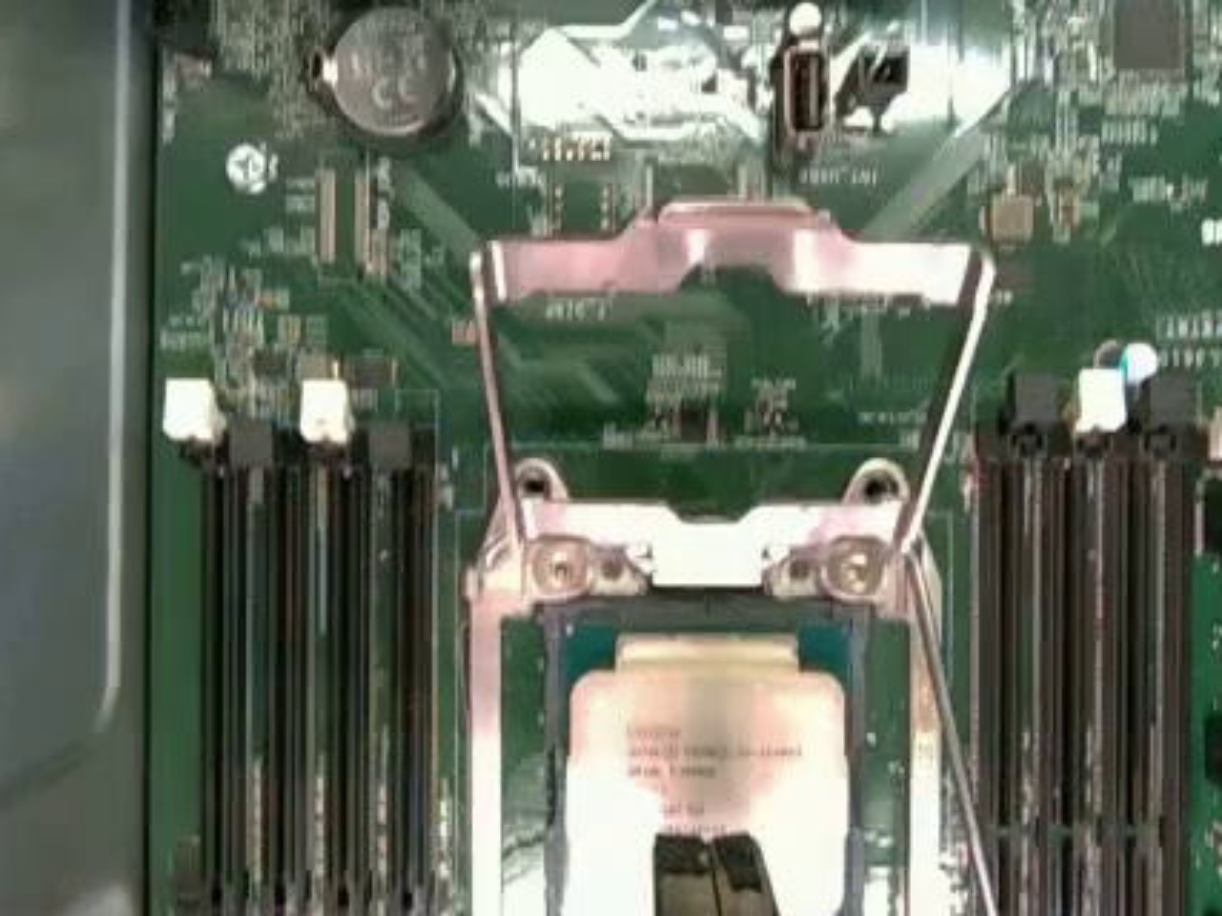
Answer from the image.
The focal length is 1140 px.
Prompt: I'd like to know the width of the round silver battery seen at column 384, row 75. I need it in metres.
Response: 0.022 m

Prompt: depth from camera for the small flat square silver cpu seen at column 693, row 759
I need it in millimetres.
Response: 176 mm

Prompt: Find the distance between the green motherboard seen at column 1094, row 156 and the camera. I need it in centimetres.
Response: 18.5 cm

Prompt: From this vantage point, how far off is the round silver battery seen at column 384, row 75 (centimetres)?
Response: 18.0 cm

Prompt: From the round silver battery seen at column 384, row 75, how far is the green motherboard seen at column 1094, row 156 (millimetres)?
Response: 116 mm

